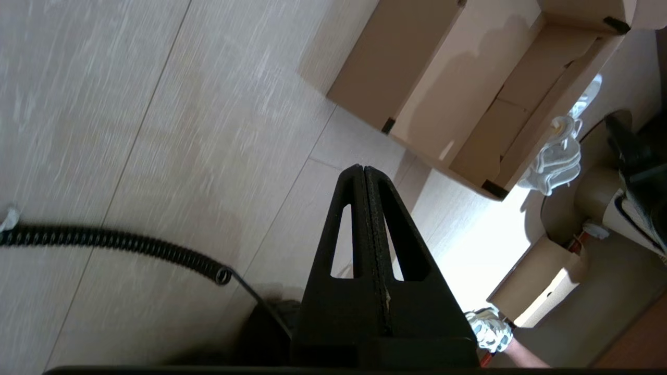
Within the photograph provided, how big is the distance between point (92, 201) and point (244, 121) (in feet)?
0.585

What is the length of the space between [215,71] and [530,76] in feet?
1.652

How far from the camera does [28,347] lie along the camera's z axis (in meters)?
0.397

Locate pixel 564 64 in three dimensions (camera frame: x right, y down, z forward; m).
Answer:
(0.366, -0.202, 0.528)

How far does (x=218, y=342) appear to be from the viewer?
21.98 inches

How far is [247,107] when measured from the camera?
0.385 m

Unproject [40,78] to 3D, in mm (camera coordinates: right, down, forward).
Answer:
(-243, -96, 283)

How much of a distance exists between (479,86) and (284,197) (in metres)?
0.370

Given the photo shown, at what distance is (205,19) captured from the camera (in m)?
0.320

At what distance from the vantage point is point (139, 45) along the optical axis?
305mm

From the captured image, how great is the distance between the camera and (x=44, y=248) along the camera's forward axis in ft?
1.149

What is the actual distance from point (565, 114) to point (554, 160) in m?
0.112

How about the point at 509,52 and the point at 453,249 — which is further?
the point at 453,249

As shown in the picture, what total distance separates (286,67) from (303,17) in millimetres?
55

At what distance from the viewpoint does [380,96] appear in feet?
1.175

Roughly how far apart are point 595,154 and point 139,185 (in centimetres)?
109.1

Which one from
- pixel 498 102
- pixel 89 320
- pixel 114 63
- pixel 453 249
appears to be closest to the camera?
pixel 114 63

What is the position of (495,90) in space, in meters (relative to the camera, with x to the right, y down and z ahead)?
(0.286, -0.180, 0.588)

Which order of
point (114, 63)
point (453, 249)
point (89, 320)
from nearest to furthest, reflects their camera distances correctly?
point (114, 63) < point (89, 320) < point (453, 249)

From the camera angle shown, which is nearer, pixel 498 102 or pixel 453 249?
pixel 498 102

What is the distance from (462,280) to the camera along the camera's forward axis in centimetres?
93.3

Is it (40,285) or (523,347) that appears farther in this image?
(523,347)

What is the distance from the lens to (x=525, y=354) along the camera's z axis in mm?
1071
